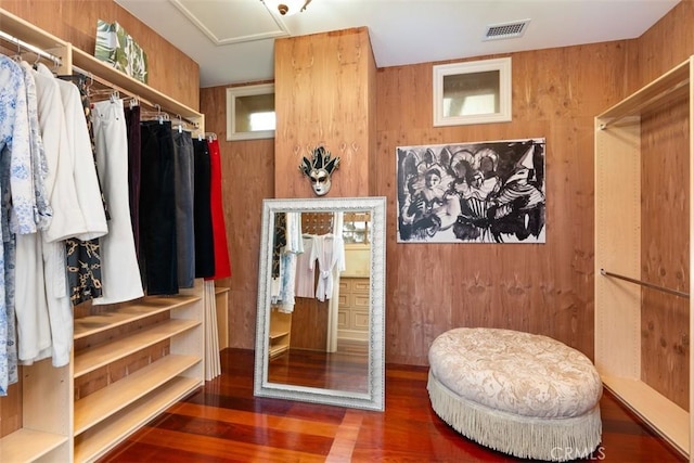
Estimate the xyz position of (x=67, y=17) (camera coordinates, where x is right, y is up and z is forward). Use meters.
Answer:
(-1.59, 1.22, 1.87)

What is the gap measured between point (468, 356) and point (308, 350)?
1139mm

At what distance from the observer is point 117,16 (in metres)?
2.17

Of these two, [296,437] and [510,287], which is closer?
[296,437]

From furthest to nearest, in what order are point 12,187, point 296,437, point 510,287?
point 510,287, point 296,437, point 12,187

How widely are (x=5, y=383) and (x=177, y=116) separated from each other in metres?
1.86

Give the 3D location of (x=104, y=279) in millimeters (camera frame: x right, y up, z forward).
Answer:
(-1226, -241, 1656)

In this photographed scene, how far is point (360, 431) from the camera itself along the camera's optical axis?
1.93m

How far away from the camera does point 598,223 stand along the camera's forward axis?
2.46 m

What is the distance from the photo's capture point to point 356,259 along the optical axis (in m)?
2.34

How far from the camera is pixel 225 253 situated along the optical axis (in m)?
2.40

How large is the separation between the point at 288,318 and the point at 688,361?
2.56 m

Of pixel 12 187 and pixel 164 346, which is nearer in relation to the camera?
pixel 12 187

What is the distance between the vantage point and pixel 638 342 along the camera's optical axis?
2.40 m

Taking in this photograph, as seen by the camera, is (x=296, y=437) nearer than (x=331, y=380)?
Yes

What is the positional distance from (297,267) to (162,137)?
4.00ft

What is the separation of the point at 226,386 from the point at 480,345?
186 centimetres

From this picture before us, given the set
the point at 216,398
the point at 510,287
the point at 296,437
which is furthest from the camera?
the point at 510,287

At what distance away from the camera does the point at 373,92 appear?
2756mm

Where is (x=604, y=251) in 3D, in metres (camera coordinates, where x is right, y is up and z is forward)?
(1.92, -0.15, 2.45)

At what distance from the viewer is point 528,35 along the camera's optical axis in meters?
2.47

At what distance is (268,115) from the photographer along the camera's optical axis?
322 cm

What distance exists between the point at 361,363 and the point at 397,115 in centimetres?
208
